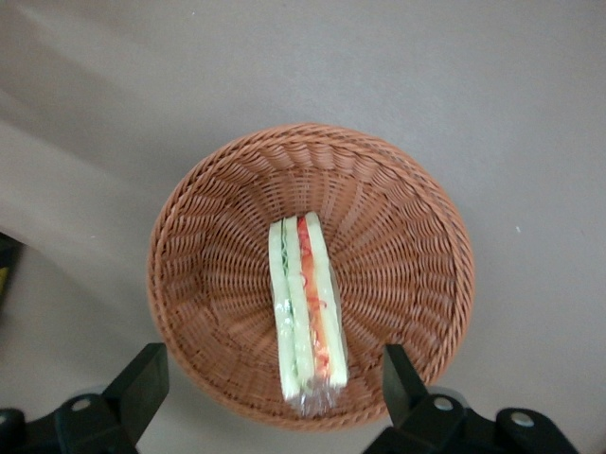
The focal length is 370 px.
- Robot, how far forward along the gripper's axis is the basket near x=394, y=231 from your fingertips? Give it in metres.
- About 0.195 m, forward only.
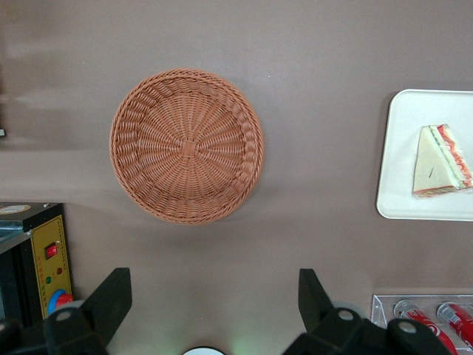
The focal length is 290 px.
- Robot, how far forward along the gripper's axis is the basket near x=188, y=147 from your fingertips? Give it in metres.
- About 0.435 m, forward only.
